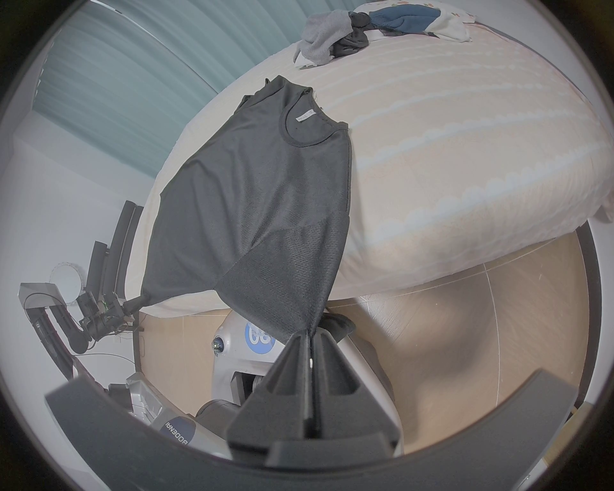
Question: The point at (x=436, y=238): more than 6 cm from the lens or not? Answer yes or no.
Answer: Yes.

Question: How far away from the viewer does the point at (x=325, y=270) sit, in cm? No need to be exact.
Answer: 12 cm.

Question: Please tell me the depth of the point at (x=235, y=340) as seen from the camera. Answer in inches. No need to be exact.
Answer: 14 in.

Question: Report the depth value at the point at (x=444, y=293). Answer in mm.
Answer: 392 mm.

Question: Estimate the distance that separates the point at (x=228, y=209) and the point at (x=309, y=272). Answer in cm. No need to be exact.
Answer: 17 cm.

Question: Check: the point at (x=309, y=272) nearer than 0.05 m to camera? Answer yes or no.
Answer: No.

